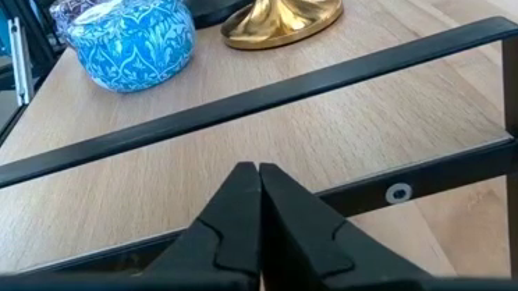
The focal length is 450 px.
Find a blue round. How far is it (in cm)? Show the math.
Location: (134, 38)
Edge pixels: (82, 64), (189, 15)
Size in pixels = sqrt((189 - 82)^2 + (64 - 15)^2) = 118 px
Real size: about 5.9 cm
Depth = focal length * real size / size in pixels = 450 * 5.9 / 118 = 22.5 cm
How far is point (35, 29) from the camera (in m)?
0.751
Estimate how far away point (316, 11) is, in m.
0.233
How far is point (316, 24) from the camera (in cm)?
22.6
